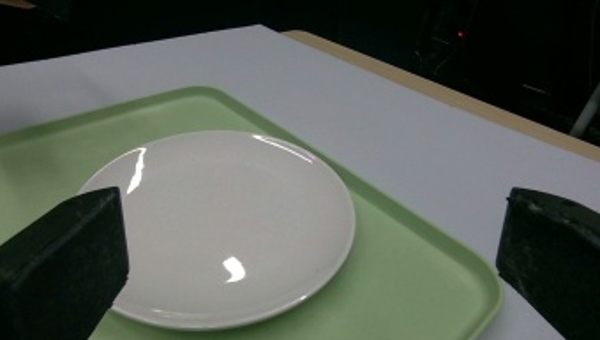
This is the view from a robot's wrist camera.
[request] Guess how far the spot at (x=482, y=94) is from the lens. I need it in inches. A rough figure will do.
[reply] Roughly 75in
[request] How far is the spot at (x=30, y=187) from me, looking through this camera in inches? A rough figure will do.
[reply] Roughly 12in
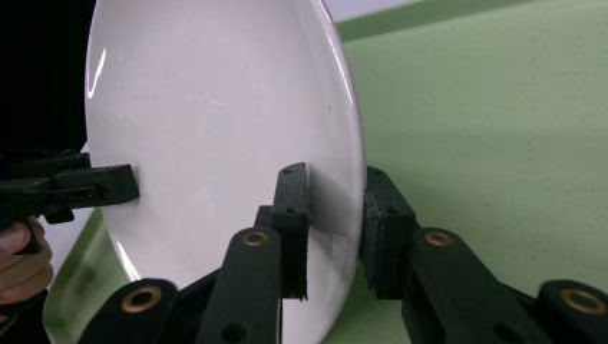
[request] Guess how far the spot at (x=248, y=17) is from the lens. I need it in inches. A rough figure will do.
[reply] Roughly 5in
[request] How far is the spot at (x=145, y=165) from me, looking through this camera in inches? A rough figure will do.
[reply] Roughly 8in
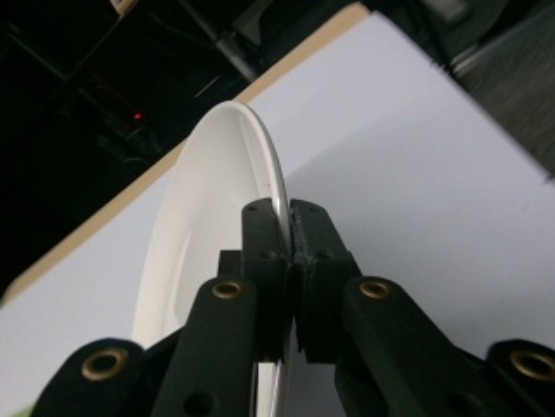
[request] Guess how far the spot at (x=519, y=332) is from the lens. I need it in inches. A rough figure will do.
[reply] Roughly 6in
[request] How far is the spot at (x=11, y=115) from me, looking through this camera in inches? A rough figure will do.
[reply] Roughly 59in
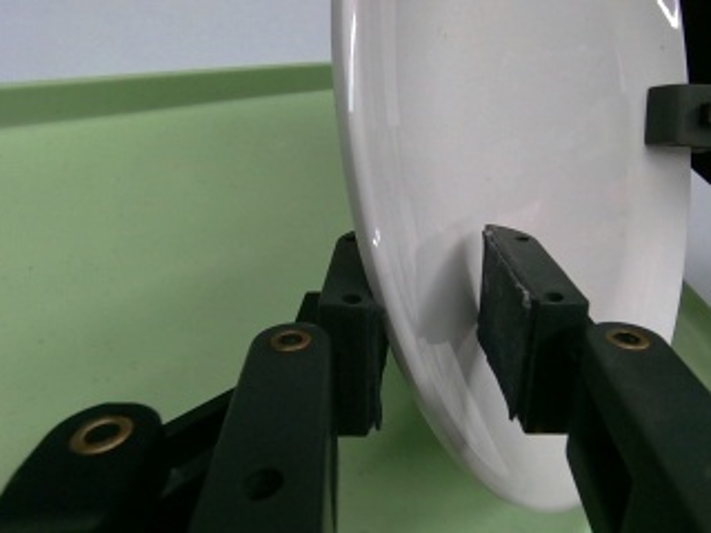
[request] Guess how far the spot at (x=307, y=269) is from the lens. I need it in inches. A rough figure will do.
[reply] Roughly 7in
[request] How far is the spot at (x=52, y=134) from me, looking through this camera in inches? A rough figure will do.
[reply] Roughly 7in
